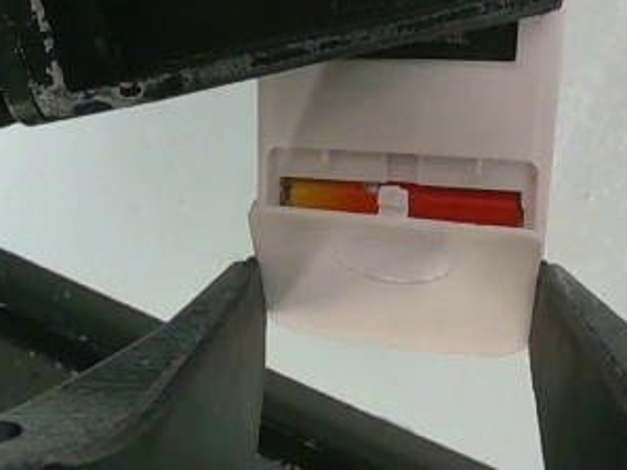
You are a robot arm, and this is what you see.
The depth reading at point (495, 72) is 0.134 m.
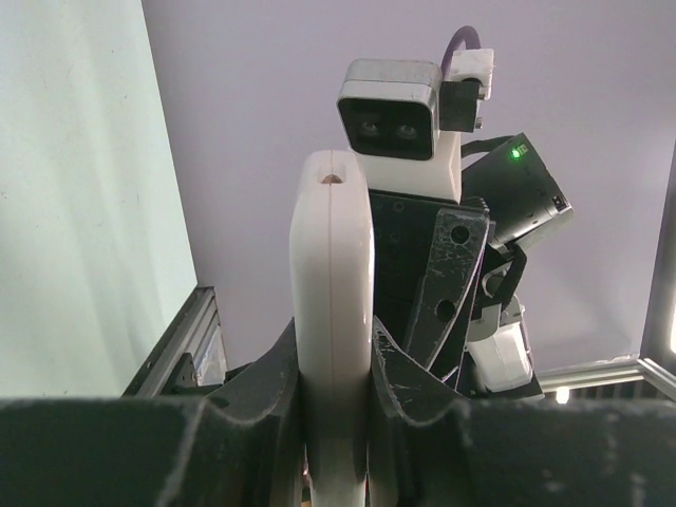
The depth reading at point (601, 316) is 0.865 m.
